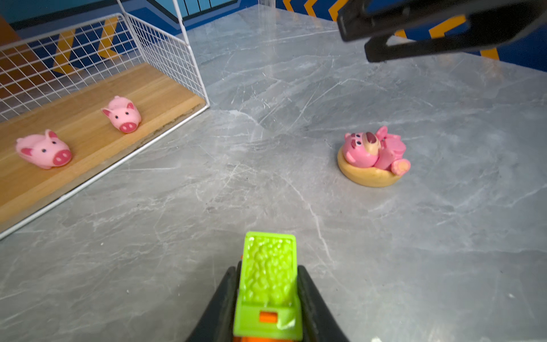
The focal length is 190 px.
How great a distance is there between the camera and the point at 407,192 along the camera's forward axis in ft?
0.611

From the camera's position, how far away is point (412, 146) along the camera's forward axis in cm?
22.0

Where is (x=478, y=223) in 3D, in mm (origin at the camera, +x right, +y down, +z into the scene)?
(183, 45, 166)

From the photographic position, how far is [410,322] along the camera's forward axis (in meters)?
0.129

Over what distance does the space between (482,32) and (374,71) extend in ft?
0.693

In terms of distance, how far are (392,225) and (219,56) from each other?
39.2 centimetres

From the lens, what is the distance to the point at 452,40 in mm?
133

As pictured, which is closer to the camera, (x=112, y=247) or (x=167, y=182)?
(x=112, y=247)

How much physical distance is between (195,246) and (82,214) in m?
0.125

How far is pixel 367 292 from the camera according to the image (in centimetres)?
14.0

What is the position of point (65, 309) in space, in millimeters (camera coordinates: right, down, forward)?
(-150, 99, 144)

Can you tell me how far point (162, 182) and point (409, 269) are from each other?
238mm

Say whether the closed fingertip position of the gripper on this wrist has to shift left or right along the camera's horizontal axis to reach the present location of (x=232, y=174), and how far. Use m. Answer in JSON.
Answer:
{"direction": "left", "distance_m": 0.037}

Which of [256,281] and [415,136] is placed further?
[415,136]

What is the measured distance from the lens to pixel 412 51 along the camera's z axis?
0.478 ft

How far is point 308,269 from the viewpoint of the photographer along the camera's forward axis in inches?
5.96

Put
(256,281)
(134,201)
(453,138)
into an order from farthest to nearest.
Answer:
1. (453,138)
2. (134,201)
3. (256,281)

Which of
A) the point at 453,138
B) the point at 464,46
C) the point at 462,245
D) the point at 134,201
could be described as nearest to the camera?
the point at 464,46

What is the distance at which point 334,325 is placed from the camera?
0.198ft

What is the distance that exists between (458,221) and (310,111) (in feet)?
0.610

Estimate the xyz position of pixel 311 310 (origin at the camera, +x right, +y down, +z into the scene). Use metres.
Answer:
(0.016, 0.046, 0.067)

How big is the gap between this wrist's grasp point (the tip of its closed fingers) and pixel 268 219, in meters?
0.084

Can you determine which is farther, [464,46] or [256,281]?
[464,46]

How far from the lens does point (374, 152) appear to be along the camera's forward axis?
6.86 inches

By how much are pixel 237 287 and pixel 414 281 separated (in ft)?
0.458

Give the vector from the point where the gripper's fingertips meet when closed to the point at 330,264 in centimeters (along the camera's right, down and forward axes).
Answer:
(5.2, 2.1, 5.8)

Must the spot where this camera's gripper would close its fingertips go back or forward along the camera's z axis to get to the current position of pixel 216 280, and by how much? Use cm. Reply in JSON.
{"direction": "forward", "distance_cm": 5.6}
